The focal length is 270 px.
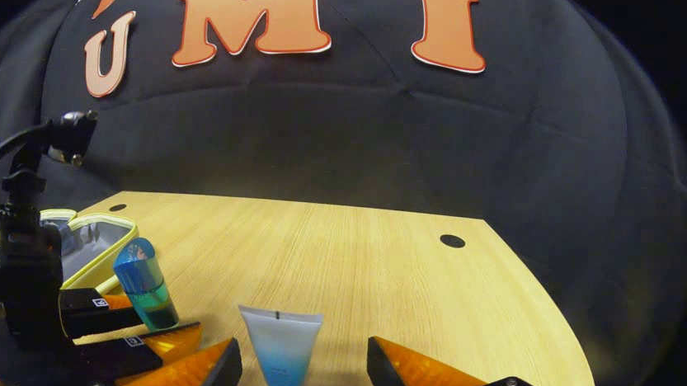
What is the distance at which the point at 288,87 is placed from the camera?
19.13 inches

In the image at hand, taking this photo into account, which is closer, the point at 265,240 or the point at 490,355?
the point at 490,355

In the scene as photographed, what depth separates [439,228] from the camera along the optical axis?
1.757 ft

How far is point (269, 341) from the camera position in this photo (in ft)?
0.351

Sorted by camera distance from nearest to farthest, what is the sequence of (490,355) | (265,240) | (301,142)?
1. (490,355)
2. (265,240)
3. (301,142)

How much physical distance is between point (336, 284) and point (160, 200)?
54.1cm

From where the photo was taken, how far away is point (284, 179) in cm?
58.7

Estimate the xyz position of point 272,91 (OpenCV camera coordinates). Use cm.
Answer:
(-13.3, -24.0, 49.1)

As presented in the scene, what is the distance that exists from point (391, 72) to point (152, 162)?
2.069 feet

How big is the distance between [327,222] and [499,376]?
1.398 ft

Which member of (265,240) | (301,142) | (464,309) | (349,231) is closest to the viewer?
(464,309)

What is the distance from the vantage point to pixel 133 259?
141mm

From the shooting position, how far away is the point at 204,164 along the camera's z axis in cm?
57.5

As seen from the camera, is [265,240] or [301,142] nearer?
[265,240]

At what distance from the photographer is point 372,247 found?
441 mm

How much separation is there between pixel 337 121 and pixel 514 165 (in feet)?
1.345

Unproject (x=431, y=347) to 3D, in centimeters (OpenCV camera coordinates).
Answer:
(10.6, 18.5, 23.4)

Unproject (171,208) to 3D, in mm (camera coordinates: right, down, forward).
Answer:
(-409, 29, 540)

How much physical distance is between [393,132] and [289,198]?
29.0 centimetres

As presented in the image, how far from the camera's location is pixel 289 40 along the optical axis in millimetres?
435

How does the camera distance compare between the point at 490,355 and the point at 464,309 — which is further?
the point at 464,309

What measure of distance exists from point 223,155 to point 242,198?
0.429 feet

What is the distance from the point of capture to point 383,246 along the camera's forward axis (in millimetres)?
447
